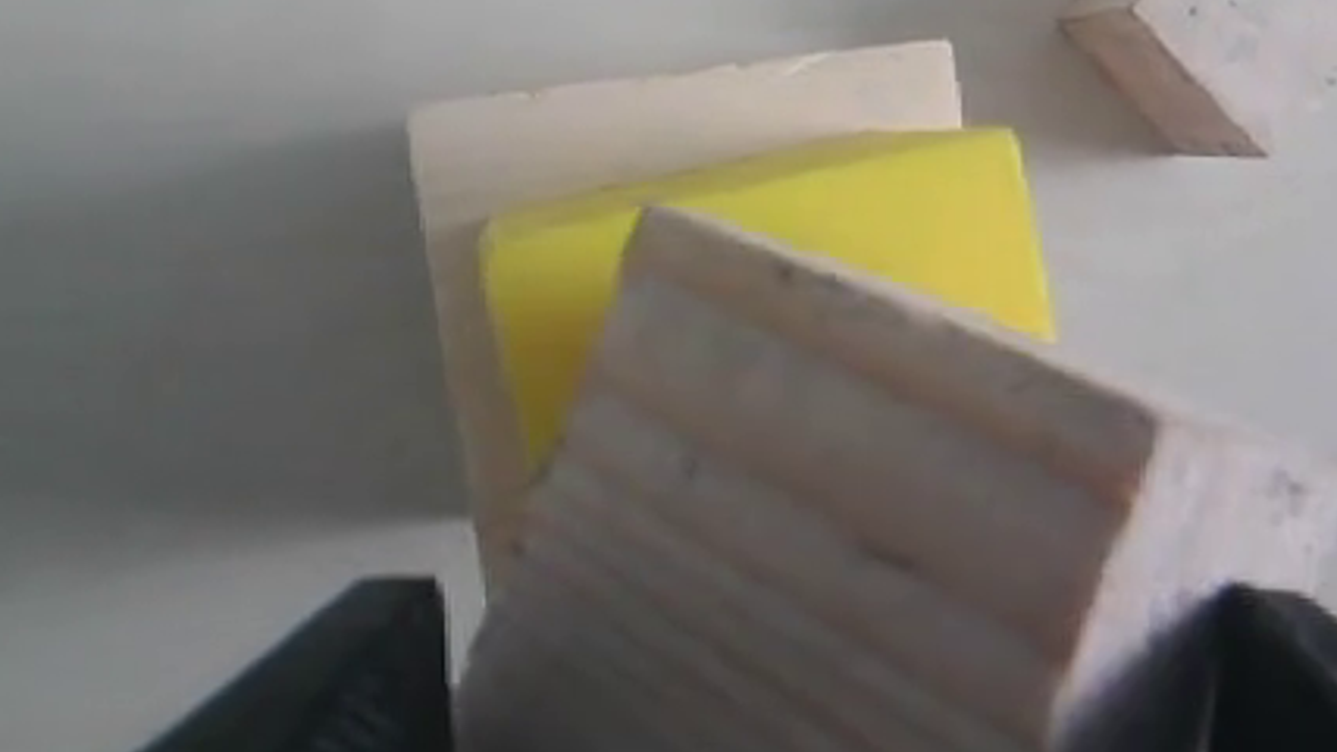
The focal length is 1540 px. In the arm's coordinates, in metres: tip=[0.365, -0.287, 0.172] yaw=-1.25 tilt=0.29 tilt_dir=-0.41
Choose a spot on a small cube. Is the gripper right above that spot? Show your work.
Small cube: pixel (1244, 4)
Where the gripper would land: (850, 697)
Gap right in the picture ≈ 0.103 m
Gap up in the picture ≈ 0.060 m
Picture right, in the arm's axes = (cos(yaw), sin(yaw)) = (cos(-1.25), sin(-1.25)) = (0.315, -0.949)
Picture up, in the arm's axes = (-sin(yaw), cos(yaw)) = (0.949, 0.315)
Move = gap right × picture right + gap up × picture up = 0.103 × (0.315, -0.949) + 0.060 × (0.949, 0.315) = (0.089, -0.079) m
New position = tip + move = (0.365, -0.287) + (0.089, -0.079) = (0.454, -0.366) m
Length of the move = √(0.089² + (-0.079)²) = 0.119 m
Lined up (within 0.02 m)? 0.119 ≥ 0.02, so no
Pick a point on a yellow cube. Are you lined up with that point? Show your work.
Yellow cube: pixel (915, 208)
Where the gripper would land: (850, 697)
Gap right in the picture ≈ 0.017 m
Gap up in the picture ≈ 0.033 m
Picture right, in the arm's axes = (cos(yaw), sin(yaw)) = (cos(-1.25), sin(-1.25)) = (0.315, -0.949)
Picture up, in the arm's axes = (-sin(yaw), cos(yaw)) = (0.949, 0.315)
Move = gap right × picture right + gap up × picture up = 0.017 × (0.315, -0.949) + 0.033 × (0.949, 0.315) = (0.037, -0.006) m
New position = tip + move = (0.365, -0.287) + (0.037, -0.006) = (0.402, -0.293) m
Length of the move = √(0.037² + (-0.006)²) = 0.037 m
Lined up (within 0.02 m)? 0.037 ≥ 0.02, so no
